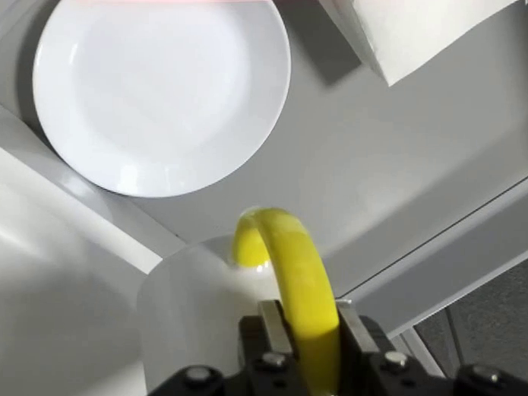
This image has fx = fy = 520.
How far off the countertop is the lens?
17.4 cm
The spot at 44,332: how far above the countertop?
0.0 cm
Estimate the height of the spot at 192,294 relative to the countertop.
5.0 cm
